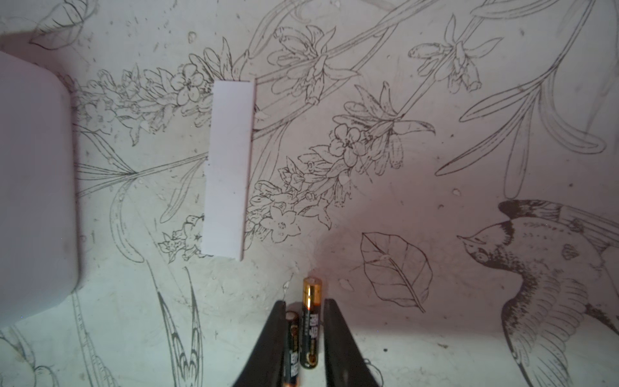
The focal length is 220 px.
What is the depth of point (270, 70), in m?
0.13
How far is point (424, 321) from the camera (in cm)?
11.8
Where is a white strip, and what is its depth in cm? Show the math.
Location: (226, 170)
Edge pixels: (205, 168), (249, 171)
Size in pixels = √((249 − 205)² + (171 − 168)²) = 44 px
True size ≈ 2.6 cm
Depth = focal length × true size / size in pixels = 220 × 2.6 / 44 = 13.0 cm
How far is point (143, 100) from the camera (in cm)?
13.5
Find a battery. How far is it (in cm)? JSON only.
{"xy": [312, 284], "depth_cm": 11.7}
